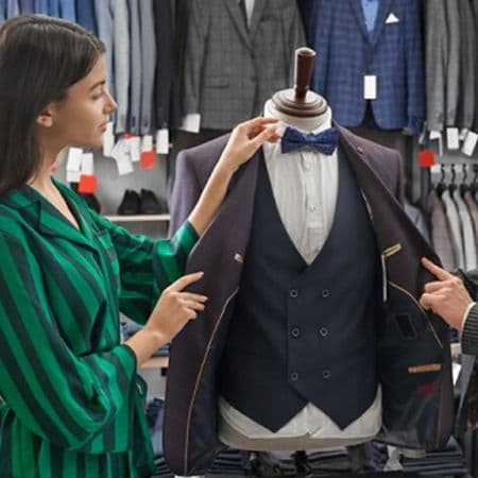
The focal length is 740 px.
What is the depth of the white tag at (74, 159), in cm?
319.1
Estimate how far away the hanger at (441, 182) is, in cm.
357.6
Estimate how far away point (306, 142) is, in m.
1.479
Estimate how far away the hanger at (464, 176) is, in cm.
363.1
